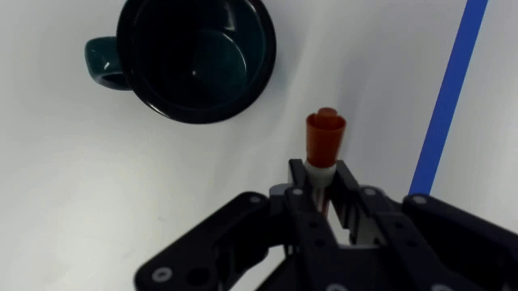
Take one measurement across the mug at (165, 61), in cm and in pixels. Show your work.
Actual span ≈ 12.7 cm
Endpoints: (86, 61), (274, 61)
Apparent span = 274 − 86 = 188 px
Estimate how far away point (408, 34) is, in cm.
31.1
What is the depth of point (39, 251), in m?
0.263
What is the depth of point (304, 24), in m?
0.295
